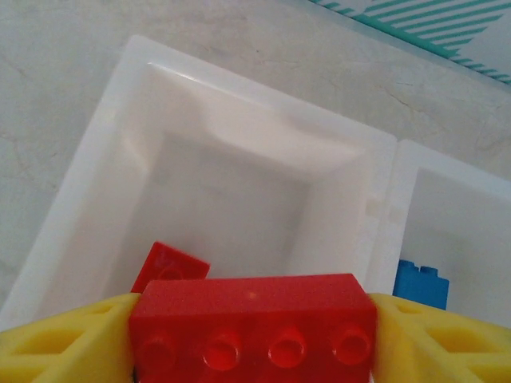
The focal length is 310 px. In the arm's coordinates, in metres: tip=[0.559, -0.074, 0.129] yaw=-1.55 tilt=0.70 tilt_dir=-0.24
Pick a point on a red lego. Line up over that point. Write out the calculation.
Red lego: pixel (284, 329)
Going straight down, the gripper lands at: (253, 311)
Error right in the image ≈ 0.003 m
Error up in the image ≈ -0.001 m
Image right, in the arm's axes = (cos(yaw), sin(yaw)) = (cos(-1.55), sin(-1.55)) = (0.021, -1.000)
Image up, in the arm's axes = (-sin(yaw), cos(yaw)) = (1.000, 0.021)
Move = error right · image right + error up · image up = 0.003 · (0.021, -1.000) + (-0.001) · (1.000, 0.021) = (-0.001, -0.003) m
New position = tip + move = (0.559, -0.074) + (-0.001, -0.003) = (0.558, -0.077) m
Distance to move = √((-0.001)² + (-0.003)²) = 0.003 m
Already lined up (within 0.02 m)? 0.003 < 0.02, so yes
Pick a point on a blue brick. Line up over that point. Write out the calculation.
Blue brick: pixel (421, 286)
Going straight down, the gripper lands at: (253, 311)
Error right in the image ≈ 0.111 m
Error up in the image ≈ 0.000 m
Image right, in the arm's axes = (cos(yaw), sin(yaw)) = (cos(-1.55), sin(-1.55)) = (0.021, -1.000)
Image up, in the arm's axes = (-sin(yaw), cos(yaw)) = (1.000, 0.021)
Move = error right · image right + error up · image up = 0.111 · (0.021, -1.000) + 0.000 · (1.000, 0.021) = (0.002, -0.111) m
New position = tip + move = (0.559, -0.074) + (0.002, -0.111) = (0.561, -0.185) m
Distance to move = √(0.002² + (-0.111)²) = 0.111 m
Already lined up (within 0.02 m)? 0.111 ≥ 0.02, so no
